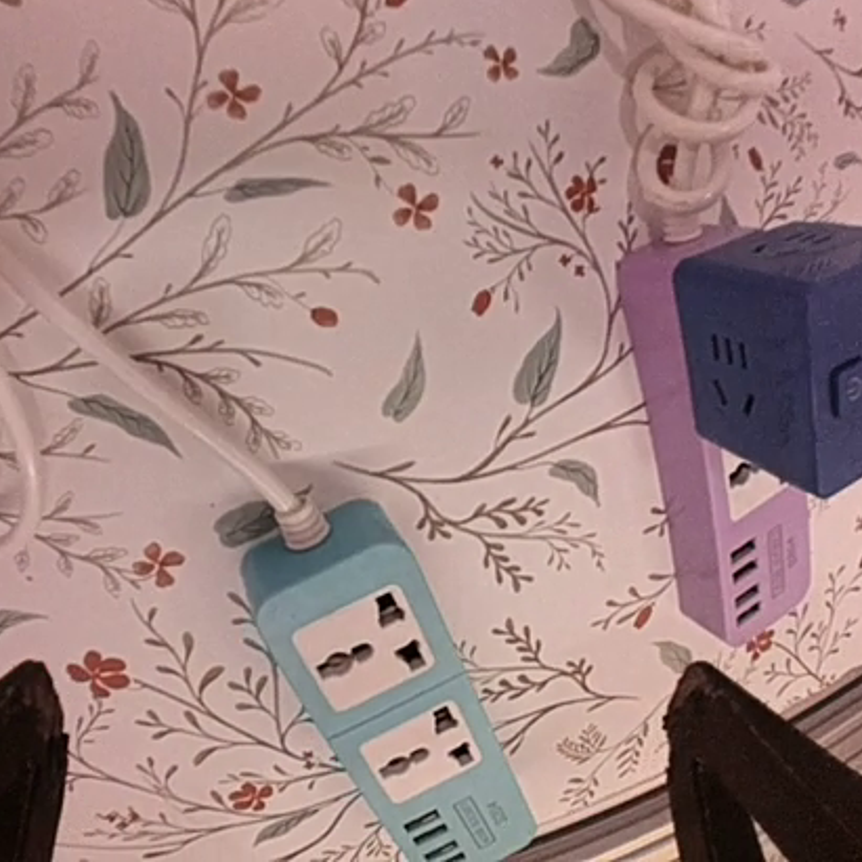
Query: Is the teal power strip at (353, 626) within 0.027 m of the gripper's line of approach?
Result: nope
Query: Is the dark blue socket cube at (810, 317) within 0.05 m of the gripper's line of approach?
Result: nope
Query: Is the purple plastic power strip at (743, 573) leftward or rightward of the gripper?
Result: Hmm, right.
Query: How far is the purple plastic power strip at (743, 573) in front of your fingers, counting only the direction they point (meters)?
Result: The purple plastic power strip at (743, 573): 0.112 m.
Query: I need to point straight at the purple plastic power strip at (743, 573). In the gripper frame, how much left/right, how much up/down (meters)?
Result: The gripper should go 0.140 m to the right and 0.086 m down.
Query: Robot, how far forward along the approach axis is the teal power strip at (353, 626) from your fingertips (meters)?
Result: Around 0.079 m to go.
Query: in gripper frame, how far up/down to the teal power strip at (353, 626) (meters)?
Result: The TCP, moving up or down in the gripper frame to center on the teal power strip at (353, 626), needs to go 0.066 m down.
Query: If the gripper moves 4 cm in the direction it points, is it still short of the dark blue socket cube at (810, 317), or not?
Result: yep
